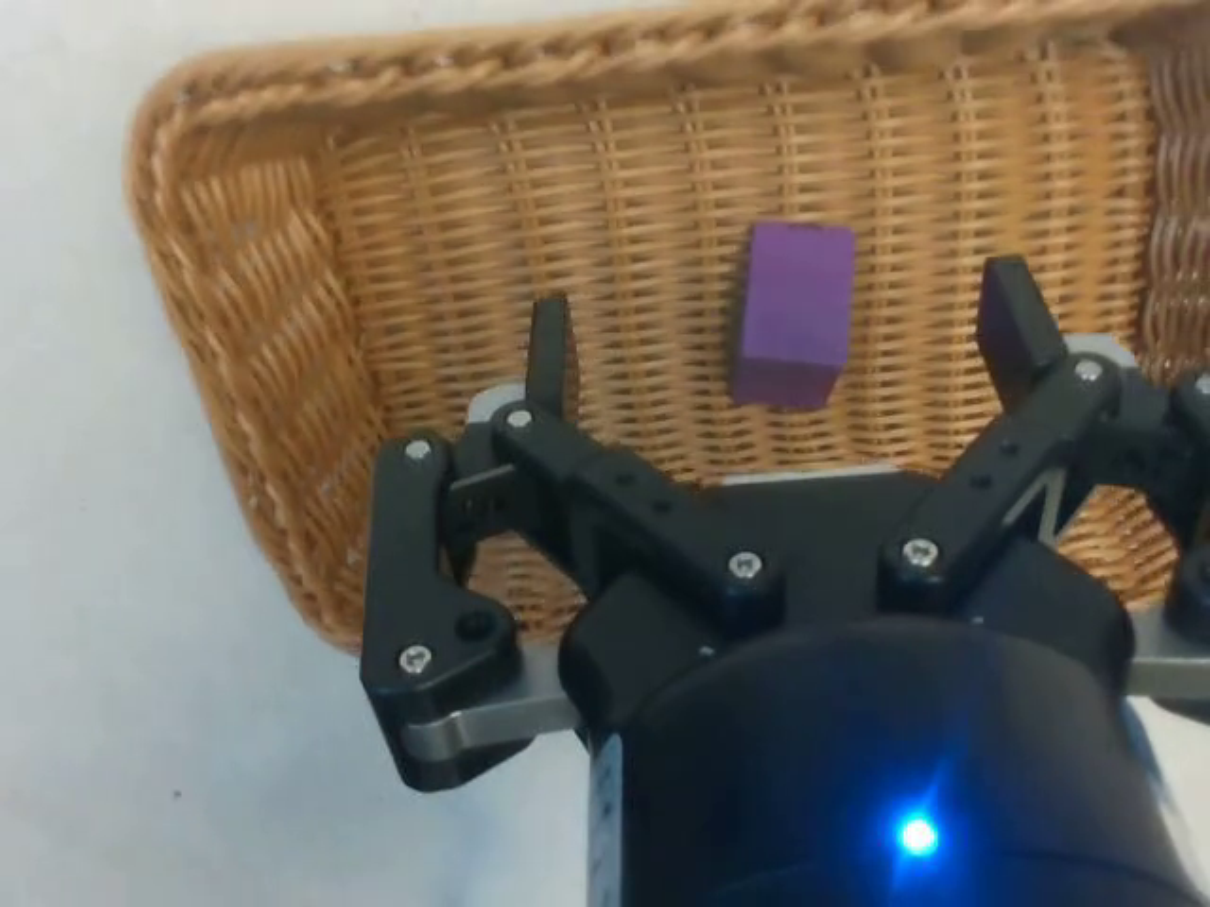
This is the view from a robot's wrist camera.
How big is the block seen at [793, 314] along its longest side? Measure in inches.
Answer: 2.3 inches, roughly.
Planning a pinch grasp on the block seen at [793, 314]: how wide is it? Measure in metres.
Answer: Looks like 0.032 metres.
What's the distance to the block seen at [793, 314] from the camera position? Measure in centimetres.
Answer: 33.2 centimetres from the camera.
